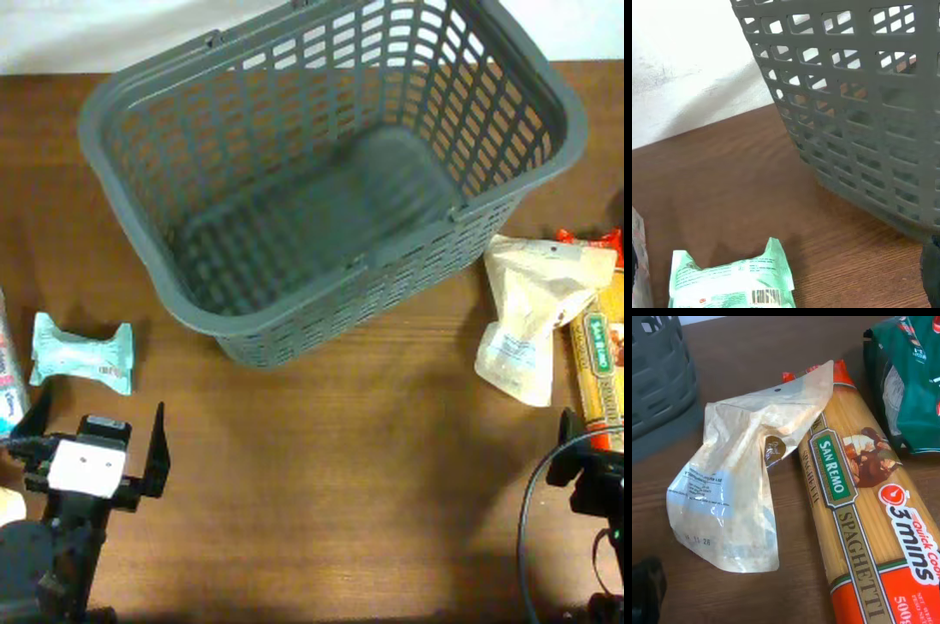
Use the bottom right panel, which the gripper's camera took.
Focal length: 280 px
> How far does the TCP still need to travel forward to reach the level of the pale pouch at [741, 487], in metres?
Close to 0.116 metres.
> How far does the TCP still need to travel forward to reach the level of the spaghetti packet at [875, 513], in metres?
Close to 0.095 metres.
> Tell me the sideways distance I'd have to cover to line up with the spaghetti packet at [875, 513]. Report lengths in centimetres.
Probably 5.1 centimetres to the right.
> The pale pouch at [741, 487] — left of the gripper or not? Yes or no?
yes
